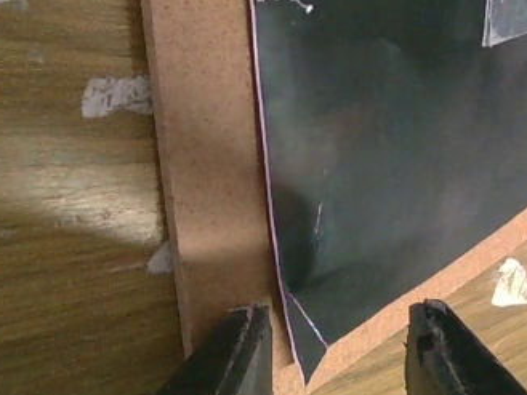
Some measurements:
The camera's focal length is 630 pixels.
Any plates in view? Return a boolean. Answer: False
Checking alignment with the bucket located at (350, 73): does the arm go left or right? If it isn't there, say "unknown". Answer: unknown
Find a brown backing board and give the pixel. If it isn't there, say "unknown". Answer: (201, 128)
